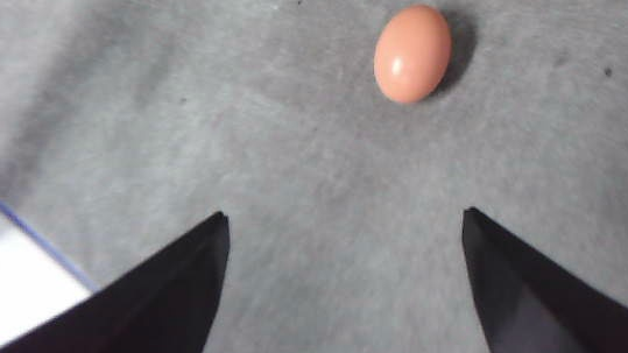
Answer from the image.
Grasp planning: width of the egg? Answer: Approx. 43 mm
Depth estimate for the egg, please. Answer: Approx. 293 mm
